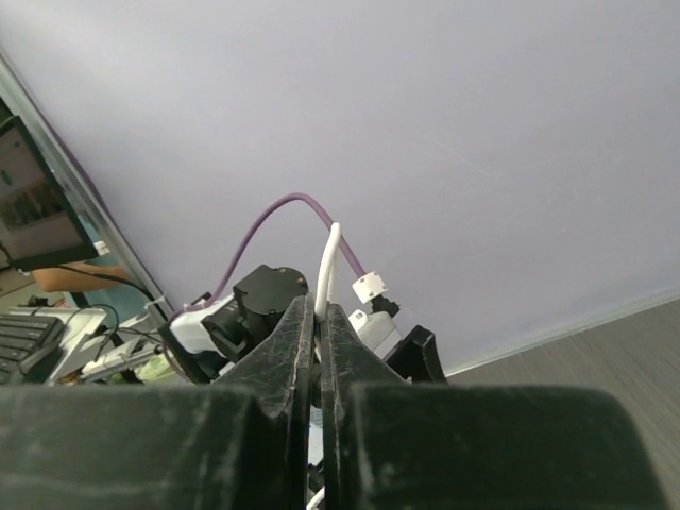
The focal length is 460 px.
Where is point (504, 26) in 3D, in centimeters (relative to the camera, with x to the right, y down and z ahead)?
(23.6, -33.0, 66.7)

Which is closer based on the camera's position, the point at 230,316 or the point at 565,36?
the point at 230,316

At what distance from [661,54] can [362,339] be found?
69.0 cm

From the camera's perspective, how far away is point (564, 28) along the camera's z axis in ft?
2.20

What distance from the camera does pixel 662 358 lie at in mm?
710

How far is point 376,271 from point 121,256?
1.468 feet

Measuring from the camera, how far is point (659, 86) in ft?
2.33

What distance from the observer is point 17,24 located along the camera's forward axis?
64.4cm

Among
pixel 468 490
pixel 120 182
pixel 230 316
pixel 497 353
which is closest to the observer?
pixel 468 490

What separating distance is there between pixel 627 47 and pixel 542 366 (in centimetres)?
51.2

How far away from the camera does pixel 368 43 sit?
67.1 centimetres

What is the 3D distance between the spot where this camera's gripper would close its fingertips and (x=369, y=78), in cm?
61.5

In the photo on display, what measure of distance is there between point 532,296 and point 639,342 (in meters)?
0.18

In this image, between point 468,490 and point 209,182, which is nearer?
point 468,490

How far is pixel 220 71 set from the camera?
2.234ft

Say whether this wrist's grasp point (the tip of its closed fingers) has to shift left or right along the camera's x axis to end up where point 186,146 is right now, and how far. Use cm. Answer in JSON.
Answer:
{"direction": "left", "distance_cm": 23.9}

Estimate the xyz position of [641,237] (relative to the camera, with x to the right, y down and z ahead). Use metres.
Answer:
(0.534, -0.031, 0.825)

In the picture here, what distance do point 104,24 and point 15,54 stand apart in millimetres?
147

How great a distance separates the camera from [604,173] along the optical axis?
77.1 cm

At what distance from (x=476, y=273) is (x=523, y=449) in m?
0.85

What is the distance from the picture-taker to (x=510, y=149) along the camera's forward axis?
74.8 centimetres

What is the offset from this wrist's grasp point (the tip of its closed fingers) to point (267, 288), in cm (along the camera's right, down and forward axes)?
(-5.4, 1.1, 23.6)

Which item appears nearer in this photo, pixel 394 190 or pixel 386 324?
pixel 386 324

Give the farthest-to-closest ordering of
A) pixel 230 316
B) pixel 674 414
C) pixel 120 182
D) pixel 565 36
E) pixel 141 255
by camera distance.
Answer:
1. pixel 141 255
2. pixel 120 182
3. pixel 565 36
4. pixel 674 414
5. pixel 230 316

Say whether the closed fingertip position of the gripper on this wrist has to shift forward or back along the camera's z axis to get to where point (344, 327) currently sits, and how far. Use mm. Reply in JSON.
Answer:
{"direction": "back", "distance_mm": 36}

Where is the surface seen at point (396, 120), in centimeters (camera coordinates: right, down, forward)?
(8.8, -21.0, 72.2)

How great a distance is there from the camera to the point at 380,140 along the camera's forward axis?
73.5 cm
